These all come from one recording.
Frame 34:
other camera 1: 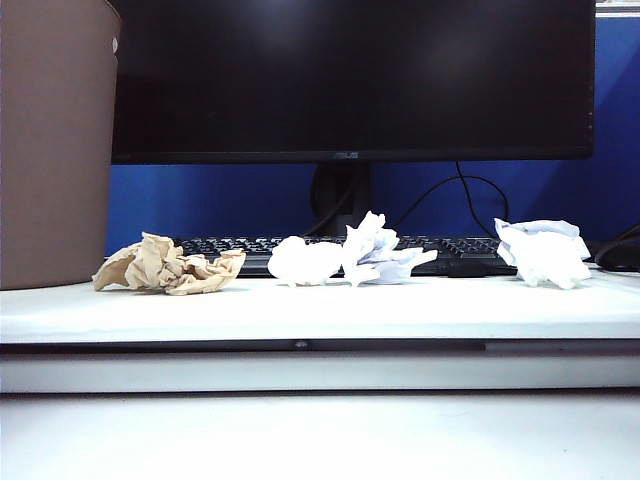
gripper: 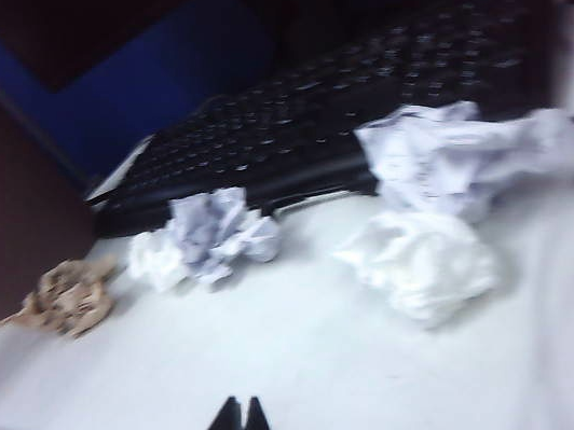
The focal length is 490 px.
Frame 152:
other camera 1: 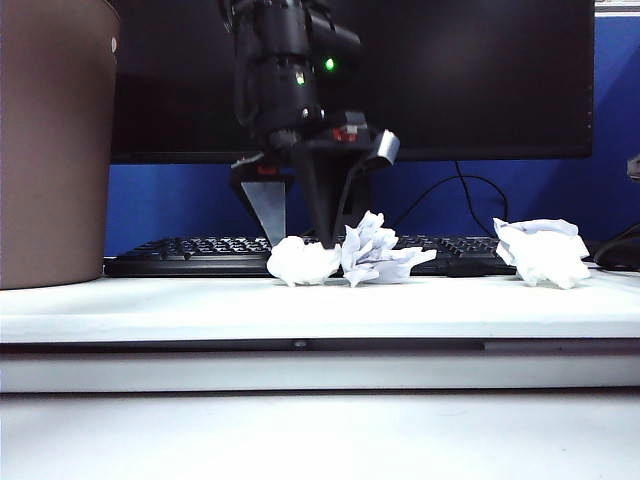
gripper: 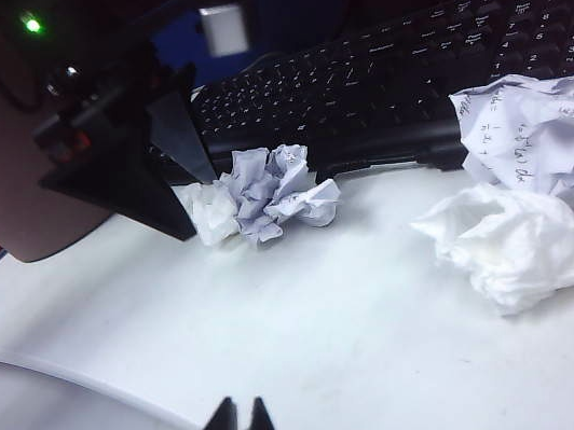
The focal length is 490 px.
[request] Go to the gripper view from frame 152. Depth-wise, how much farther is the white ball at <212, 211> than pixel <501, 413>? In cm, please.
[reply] 15.4 centimeters
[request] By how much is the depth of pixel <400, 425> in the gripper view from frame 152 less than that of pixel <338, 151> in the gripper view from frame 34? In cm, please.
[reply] 13.8 centimeters
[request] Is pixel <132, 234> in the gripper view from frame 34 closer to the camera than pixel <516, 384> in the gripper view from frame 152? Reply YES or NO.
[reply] NO
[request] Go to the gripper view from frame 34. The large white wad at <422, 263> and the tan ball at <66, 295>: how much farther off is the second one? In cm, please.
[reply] 18.6 centimeters
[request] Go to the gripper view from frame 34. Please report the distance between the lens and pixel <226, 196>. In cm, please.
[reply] 29.7 centimeters
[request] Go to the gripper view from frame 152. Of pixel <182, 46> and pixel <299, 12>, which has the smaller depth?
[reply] Pixel <299, 12>
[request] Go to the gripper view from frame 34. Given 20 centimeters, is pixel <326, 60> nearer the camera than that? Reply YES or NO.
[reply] NO
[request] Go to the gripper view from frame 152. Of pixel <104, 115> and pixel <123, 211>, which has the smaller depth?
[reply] Pixel <104, 115>
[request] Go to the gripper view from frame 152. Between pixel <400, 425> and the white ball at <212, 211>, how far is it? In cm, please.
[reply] 18.1 centimeters
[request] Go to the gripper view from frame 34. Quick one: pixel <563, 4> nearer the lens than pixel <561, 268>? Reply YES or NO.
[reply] NO
